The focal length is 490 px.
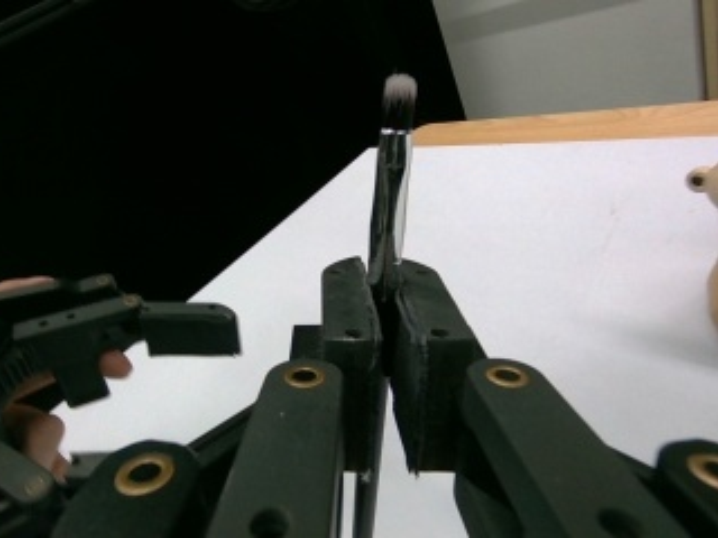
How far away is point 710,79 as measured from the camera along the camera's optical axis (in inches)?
50.70

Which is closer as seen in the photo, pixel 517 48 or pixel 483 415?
pixel 483 415

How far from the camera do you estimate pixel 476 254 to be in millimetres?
380

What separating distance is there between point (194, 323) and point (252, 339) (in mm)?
223

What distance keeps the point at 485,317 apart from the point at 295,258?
0.234 meters

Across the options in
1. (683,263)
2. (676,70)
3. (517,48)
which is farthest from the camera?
(517,48)

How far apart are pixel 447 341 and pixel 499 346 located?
0.768 ft

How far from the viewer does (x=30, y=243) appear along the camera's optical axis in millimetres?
1019

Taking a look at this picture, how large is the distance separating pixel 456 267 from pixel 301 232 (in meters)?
0.220

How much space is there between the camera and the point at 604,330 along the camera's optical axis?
0.278 meters

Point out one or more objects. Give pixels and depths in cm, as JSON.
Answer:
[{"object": "brush", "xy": [391, 191], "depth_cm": 9.5}]

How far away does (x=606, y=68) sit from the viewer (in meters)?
1.410

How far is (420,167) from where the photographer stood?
0.546 meters

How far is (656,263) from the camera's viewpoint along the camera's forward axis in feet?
0.986

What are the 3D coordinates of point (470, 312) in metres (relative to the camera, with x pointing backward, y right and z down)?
(-0.333, 0.074, 0.029)

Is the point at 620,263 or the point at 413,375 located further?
the point at 620,263

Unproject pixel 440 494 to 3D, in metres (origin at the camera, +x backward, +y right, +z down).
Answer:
(-0.241, 0.040, 0.110)

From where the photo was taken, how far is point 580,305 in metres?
0.299
